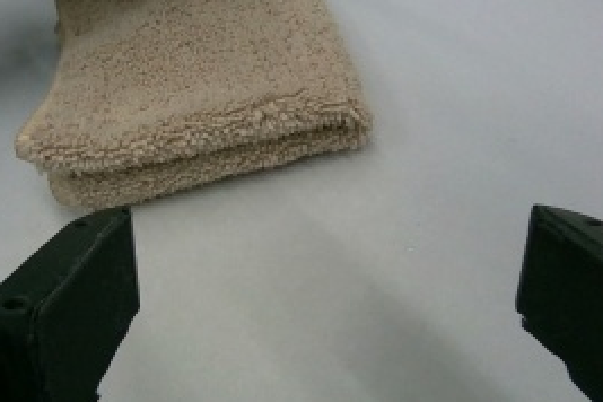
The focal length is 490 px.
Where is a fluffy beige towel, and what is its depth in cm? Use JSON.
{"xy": [206, 91], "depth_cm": 18.4}
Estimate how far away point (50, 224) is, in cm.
19.0
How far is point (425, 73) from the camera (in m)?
0.21
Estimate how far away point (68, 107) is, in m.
0.19
